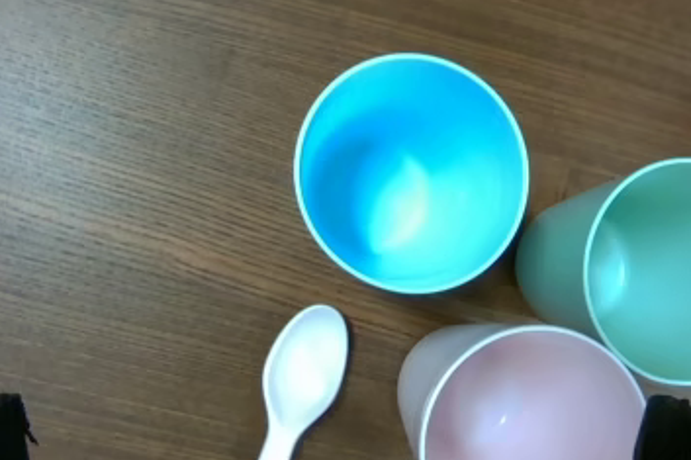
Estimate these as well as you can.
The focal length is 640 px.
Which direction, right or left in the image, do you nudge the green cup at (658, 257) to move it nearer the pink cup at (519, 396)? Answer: left
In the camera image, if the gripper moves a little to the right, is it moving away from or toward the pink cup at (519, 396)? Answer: toward
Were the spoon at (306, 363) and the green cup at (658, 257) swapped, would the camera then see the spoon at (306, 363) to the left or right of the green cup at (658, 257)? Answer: right
